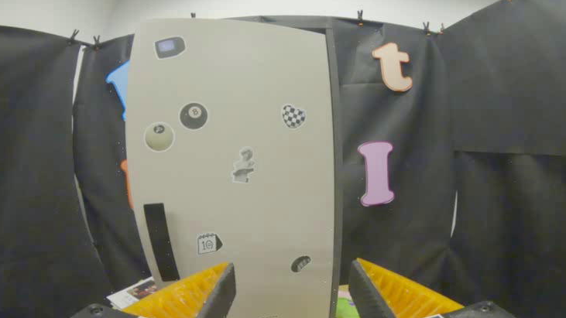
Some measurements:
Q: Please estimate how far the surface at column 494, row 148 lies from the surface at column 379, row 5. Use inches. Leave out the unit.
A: 39.5
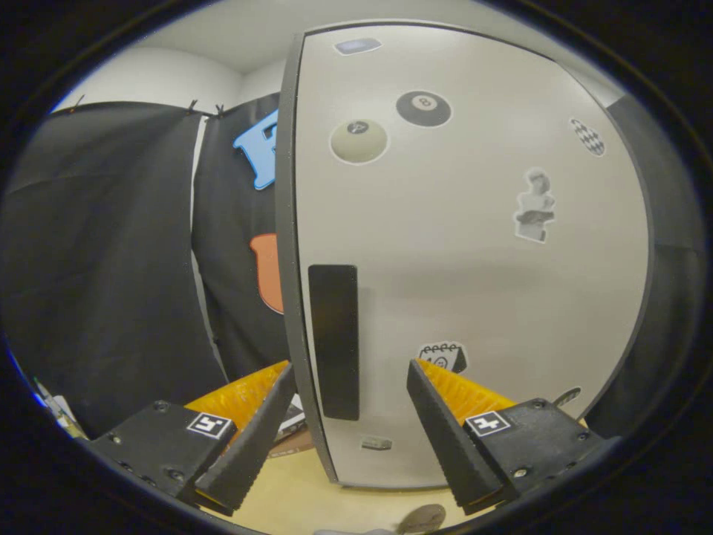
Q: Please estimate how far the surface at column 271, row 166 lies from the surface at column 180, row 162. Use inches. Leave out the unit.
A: 17.4
